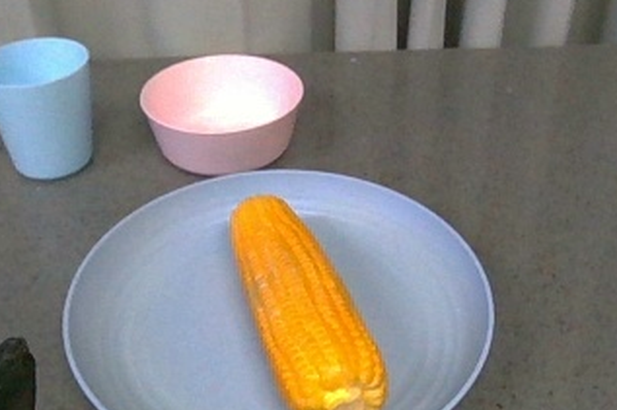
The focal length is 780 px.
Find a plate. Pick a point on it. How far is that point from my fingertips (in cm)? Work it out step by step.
Where the fingertips would meet: at (349, 356), depth ≈ 10.0 cm
Plate: at (160, 337), depth ≈ 41.5 cm
Forward = object depth - fingertip depth = 41.5 - 10.0 = 31.5 cm
Right of the fingertips ≈ -7.6 cm
Down from the fingertips ≈ 6.0 cm
Total distance = √(forward² + right² + down²) = √(31.5² + (-7.6)² + 6.0²) = 33.0 cm
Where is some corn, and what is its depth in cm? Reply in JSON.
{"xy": [324, 356], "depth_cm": 34.7}
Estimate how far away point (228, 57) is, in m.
0.62
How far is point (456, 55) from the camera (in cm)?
71.9
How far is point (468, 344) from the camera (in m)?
0.39
